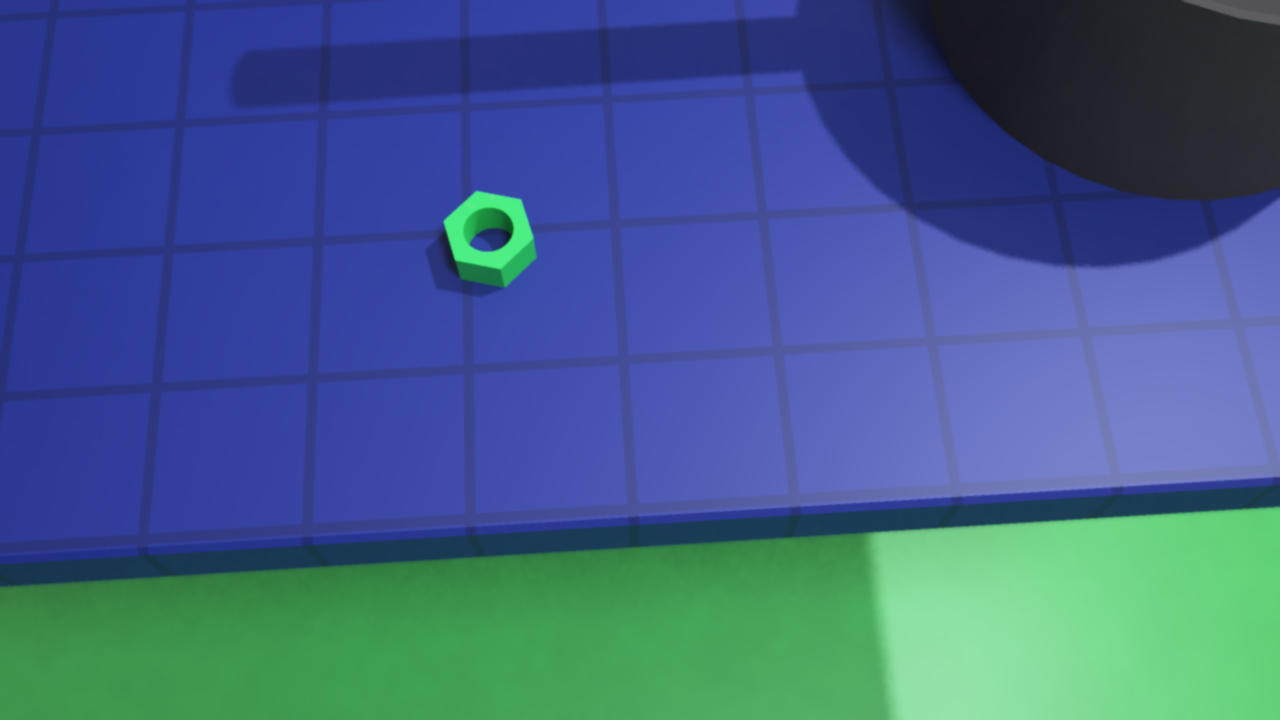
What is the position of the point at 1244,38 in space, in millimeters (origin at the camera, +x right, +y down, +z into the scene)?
(165, -88, 359)

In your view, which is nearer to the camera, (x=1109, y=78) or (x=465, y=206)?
(x=1109, y=78)

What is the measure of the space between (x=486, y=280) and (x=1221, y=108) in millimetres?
230

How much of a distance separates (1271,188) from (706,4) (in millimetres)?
202

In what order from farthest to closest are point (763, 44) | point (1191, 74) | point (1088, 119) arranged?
point (763, 44)
point (1088, 119)
point (1191, 74)

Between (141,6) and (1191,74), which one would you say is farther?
(141,6)

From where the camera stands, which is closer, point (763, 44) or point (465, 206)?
point (465, 206)

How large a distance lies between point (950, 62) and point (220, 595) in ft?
2.776

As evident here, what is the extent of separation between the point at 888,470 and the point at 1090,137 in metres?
0.127

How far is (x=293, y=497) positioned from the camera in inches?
15.77

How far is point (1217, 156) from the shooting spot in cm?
41.3

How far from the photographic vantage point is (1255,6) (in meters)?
0.465

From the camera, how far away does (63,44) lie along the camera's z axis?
1.533 ft

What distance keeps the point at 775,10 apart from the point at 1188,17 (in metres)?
0.154

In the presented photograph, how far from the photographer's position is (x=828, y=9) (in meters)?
0.471

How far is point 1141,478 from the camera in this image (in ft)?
1.316

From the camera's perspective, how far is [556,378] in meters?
0.415

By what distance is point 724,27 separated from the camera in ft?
1.536

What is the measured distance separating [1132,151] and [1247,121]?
36 mm

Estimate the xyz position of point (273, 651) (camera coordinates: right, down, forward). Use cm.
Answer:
(-30.2, 24.0, 108.4)

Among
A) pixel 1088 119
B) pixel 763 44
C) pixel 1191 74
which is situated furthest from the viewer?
pixel 763 44

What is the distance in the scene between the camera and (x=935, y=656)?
1.079 m

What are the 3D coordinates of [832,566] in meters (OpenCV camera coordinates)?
(0.162, 0.174, 1.109)
